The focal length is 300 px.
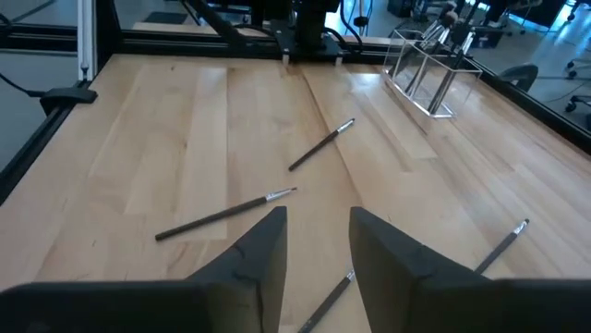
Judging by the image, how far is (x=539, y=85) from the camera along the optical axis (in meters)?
3.09

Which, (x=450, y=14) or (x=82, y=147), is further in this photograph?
(x=450, y=14)

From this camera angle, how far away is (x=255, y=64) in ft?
1.82

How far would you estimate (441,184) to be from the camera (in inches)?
13.94

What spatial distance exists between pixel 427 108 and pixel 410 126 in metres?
0.07

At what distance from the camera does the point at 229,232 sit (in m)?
0.27

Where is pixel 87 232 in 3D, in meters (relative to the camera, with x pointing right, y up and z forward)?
(-0.174, -0.055, 0.251)

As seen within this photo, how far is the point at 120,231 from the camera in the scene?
10.07 inches

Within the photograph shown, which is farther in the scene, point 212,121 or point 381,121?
point 381,121

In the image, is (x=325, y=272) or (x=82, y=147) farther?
(x=82, y=147)

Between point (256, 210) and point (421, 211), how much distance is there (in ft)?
0.57

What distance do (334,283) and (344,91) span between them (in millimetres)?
356

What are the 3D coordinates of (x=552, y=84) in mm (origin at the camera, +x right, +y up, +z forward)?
(2764, 886, 3146)

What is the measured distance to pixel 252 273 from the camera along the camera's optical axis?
0.06 metres

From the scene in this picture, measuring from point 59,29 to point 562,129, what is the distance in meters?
0.86

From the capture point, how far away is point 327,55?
1.896 ft

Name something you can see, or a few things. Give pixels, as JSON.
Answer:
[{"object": "clear container", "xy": [429, 68]}]

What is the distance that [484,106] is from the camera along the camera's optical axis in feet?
1.74
